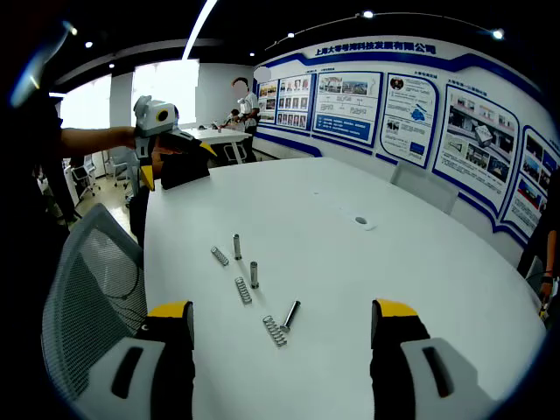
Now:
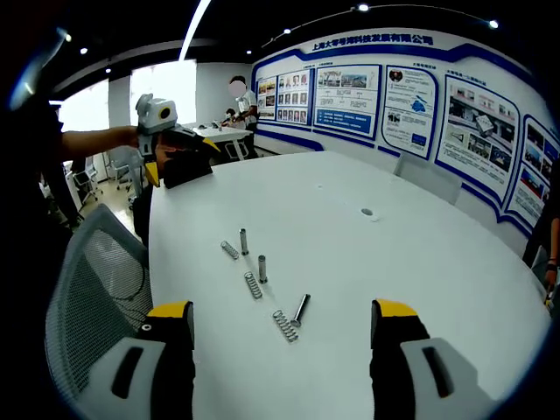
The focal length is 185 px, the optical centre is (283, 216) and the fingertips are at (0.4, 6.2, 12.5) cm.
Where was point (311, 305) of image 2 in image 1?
[300, 311]
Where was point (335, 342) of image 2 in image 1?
[324, 348]
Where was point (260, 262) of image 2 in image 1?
[252, 268]
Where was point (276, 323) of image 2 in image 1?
[266, 328]
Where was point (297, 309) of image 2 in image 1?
[287, 315]
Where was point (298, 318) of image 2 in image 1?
[288, 323]
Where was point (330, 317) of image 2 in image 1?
[320, 323]
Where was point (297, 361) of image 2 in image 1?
[287, 365]
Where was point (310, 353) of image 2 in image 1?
[301, 357]
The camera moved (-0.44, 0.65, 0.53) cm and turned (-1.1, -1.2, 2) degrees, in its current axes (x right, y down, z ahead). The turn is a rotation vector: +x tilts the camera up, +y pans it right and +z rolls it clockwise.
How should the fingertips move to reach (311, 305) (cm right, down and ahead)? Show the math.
Match in image 1: (300, 311)
Lens distortion: small
Without the rotation = (300, 311) rotated by (1.1, 1.2, -2) degrees = (307, 306)
Shift in x = 307 - 311 = -4 px, too small to triangulate
Depth by eye ≈ 27.3 cm
Right of the camera ≈ 4.5 cm
Down from the camera ≈ 14.3 cm
From the fingertips = (right, down, depth) - fingertips = (4.5, 14.3, 27.3) - (0.4, 6.2, 12.5) = (4.1, 8.1, 14.8) cm
Is that point where the fingertips would close? no
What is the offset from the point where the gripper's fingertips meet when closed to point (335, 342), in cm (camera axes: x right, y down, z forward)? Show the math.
Match in image 1: (324, 348)
Lens distortion: too large to triangulate
Depth by eye ≈ 21.5 cm
Right of the camera ≈ 7.6 cm
Down from the camera ≈ 18.3 cm
From the fingertips = (right, down, depth) - fingertips = (7.6, 18.3, 21.5) - (0.4, 6.2, 12.5) = (7.2, 12.1, 9.0) cm
Is that point where the fingertips would close? no
